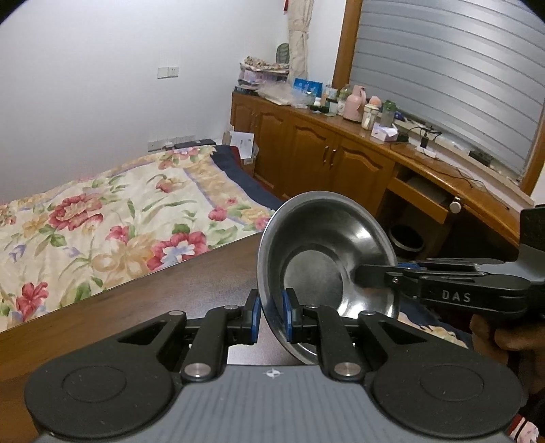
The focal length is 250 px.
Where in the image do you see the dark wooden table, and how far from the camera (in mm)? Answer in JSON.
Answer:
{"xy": [164, 300], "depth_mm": 288}

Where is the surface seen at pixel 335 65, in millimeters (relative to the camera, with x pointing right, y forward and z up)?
(430, 1484, 1246)

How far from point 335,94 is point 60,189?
5.792 feet

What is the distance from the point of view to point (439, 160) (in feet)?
3.799

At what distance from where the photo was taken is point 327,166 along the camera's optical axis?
4.559 ft

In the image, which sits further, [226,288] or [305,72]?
[305,72]

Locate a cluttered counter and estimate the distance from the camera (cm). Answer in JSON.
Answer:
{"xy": [324, 150], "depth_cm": 136.7}

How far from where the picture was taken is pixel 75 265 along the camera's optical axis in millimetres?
591

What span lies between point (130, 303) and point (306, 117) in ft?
4.670

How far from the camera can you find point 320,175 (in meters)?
1.452

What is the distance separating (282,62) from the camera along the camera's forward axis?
182.2 centimetres

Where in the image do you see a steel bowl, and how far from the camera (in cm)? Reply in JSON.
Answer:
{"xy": [327, 259], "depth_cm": 21.9}

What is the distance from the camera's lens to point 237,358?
0.819 ft

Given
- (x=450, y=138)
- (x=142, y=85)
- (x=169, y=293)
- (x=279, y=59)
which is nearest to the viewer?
(x=169, y=293)

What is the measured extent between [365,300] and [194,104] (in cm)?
207.6

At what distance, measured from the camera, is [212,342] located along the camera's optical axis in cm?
7.5

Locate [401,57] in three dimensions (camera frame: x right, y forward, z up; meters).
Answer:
(0.804, 1.173, 1.165)

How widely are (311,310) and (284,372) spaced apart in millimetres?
46

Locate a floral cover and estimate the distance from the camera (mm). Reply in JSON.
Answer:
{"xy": [102, 218], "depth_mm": 776}

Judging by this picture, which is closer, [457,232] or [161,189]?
[457,232]

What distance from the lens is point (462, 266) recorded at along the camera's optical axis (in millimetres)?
182
